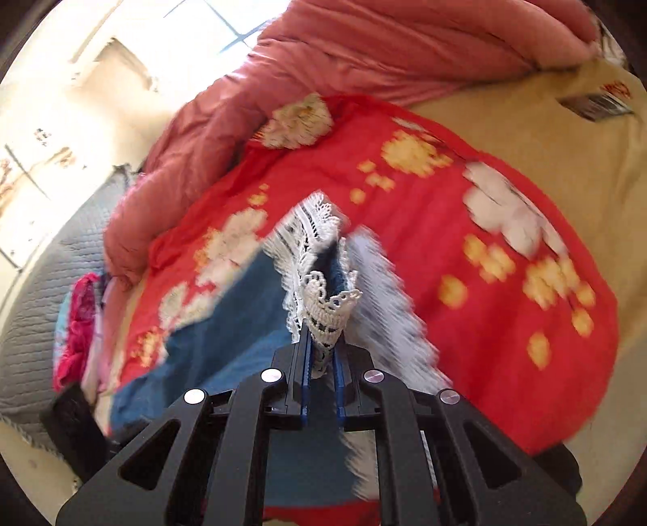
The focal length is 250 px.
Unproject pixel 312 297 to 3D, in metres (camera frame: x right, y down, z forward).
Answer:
(-0.004, 0.013, 0.103)

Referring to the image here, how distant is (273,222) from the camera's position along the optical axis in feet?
1.177

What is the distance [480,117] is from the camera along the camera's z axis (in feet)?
0.773

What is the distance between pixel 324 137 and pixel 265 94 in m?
0.193

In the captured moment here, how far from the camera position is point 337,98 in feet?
1.311

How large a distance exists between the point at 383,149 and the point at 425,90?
7.35 inches

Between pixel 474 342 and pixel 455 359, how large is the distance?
0.048ft

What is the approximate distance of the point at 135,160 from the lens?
1.927 meters

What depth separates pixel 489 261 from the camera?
13.4 centimetres

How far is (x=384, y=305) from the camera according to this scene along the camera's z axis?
0.522 ft

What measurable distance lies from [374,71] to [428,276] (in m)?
0.409

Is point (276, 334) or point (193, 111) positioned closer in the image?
point (276, 334)

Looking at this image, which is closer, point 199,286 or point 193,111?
point 199,286

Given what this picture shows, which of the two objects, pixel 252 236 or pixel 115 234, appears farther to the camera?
pixel 115 234

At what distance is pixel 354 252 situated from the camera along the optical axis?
0.204 m

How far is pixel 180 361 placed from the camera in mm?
232

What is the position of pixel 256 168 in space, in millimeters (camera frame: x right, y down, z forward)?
(-144, -217, 509)

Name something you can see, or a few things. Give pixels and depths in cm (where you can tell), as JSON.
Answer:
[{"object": "pink garment", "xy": [79, 323]}, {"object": "grey quilted cover", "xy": [36, 323]}, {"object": "blue denim", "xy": [227, 347], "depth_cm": 22.0}, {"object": "bunched white lace hem", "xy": [327, 311]}, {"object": "beige sheet", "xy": [525, 134]}]
